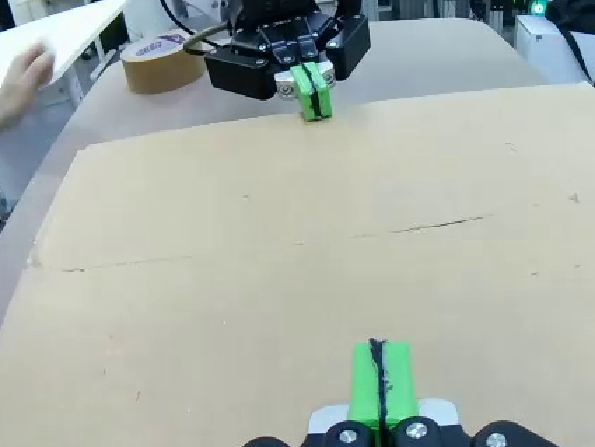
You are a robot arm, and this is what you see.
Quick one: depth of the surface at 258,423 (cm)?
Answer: 15.7 cm
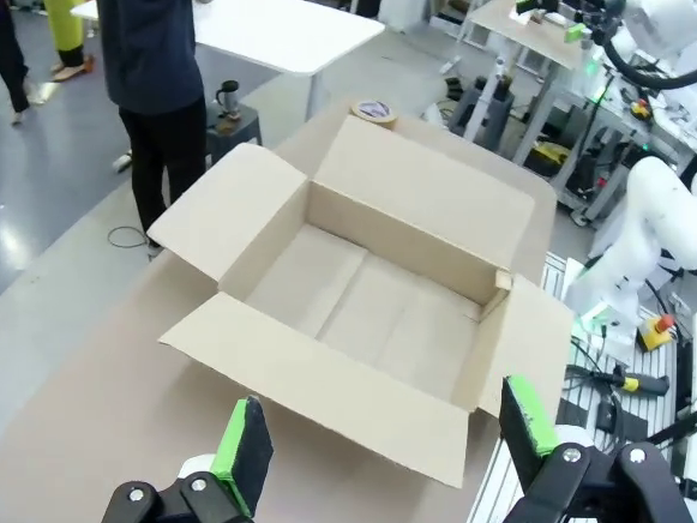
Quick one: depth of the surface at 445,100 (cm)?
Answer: 307.1 cm
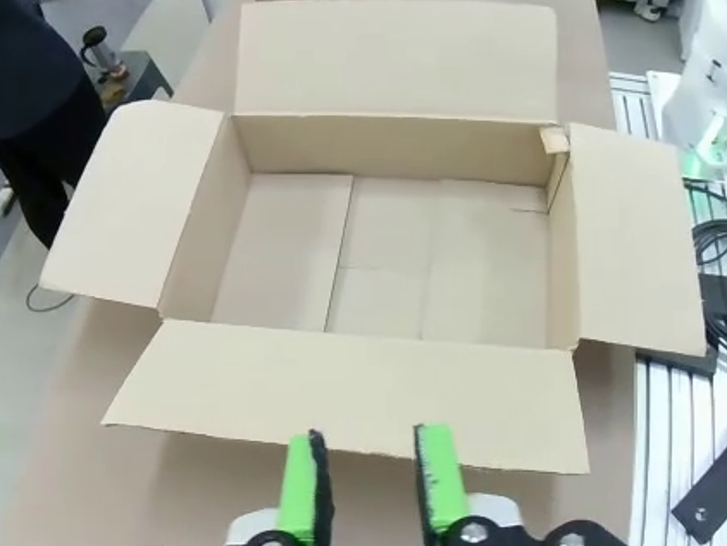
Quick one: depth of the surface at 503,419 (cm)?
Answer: 41.0 cm
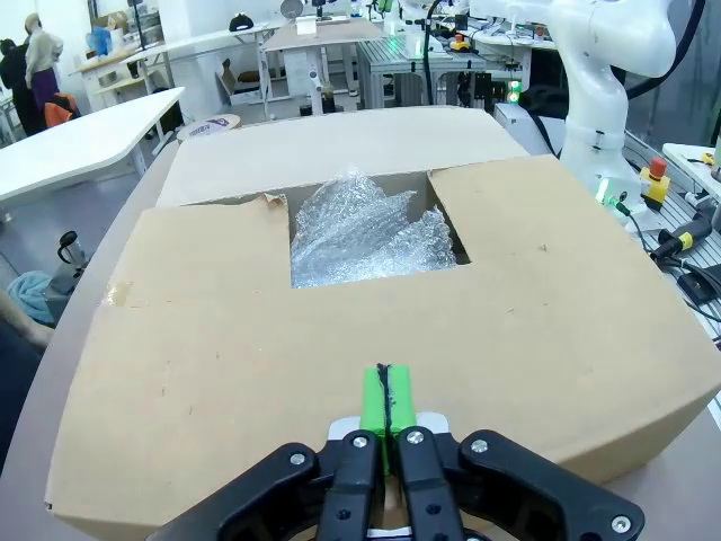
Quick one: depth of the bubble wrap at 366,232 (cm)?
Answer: 27.0 cm
